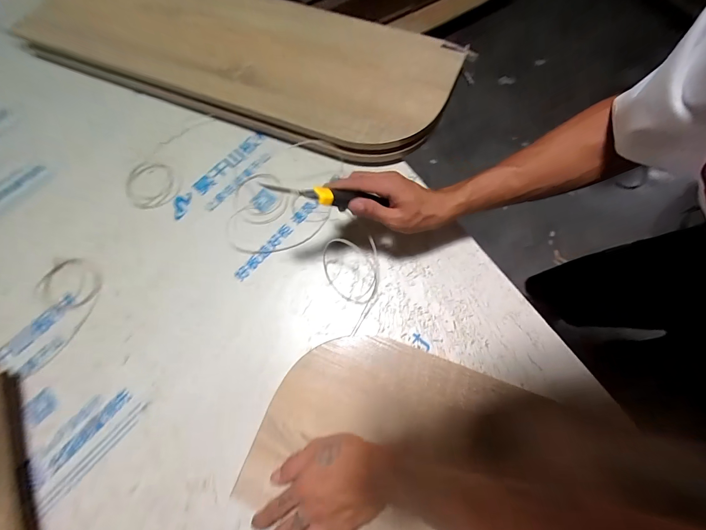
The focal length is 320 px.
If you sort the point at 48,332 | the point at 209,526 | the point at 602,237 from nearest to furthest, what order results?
1. the point at 209,526
2. the point at 48,332
3. the point at 602,237

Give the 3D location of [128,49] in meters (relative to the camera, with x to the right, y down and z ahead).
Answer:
(-0.399, -0.383, 0.575)

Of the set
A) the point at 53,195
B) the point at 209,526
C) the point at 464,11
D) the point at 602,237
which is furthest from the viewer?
the point at 464,11

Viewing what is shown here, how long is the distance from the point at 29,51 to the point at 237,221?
1.729 ft

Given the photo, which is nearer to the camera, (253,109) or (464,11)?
(253,109)

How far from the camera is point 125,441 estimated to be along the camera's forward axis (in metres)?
0.400

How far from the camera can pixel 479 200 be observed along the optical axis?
1.325 ft

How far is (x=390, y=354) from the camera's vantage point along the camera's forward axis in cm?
41.7

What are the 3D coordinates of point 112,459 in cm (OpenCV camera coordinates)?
(-29.3, 23.7, 39.4)

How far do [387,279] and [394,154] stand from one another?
201 mm

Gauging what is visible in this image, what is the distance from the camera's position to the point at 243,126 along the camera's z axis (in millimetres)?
555

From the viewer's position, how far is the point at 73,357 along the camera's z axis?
1.445 ft

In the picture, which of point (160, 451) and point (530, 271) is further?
point (530, 271)

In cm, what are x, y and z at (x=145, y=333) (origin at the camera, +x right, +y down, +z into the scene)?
(-29.0, 9.5, 45.1)

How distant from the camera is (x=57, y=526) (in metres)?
0.373

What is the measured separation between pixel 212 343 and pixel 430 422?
0.981 ft

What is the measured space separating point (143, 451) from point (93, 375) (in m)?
0.126

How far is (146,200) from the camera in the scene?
1.688 feet

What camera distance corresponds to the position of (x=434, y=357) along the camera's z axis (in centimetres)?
41.6

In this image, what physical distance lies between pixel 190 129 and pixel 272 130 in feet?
0.549

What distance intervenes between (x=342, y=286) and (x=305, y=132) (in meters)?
0.250

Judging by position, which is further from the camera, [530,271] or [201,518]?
[530,271]

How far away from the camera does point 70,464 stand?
39.5 centimetres
